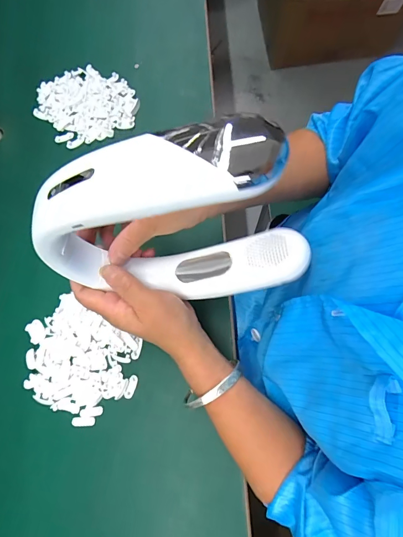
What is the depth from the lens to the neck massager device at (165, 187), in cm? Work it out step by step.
Edges: (32, 216), (286, 162)
Physical size across the line of sight ≈ 20.1 cm
Size in the image = √((286 − 32)² + (216 − 162)²) = 260 px
Focal length ≈ 350 px
Distance = focal length × physical size / size in the image = 350 × 20.1 / 260 = 27.1 cm
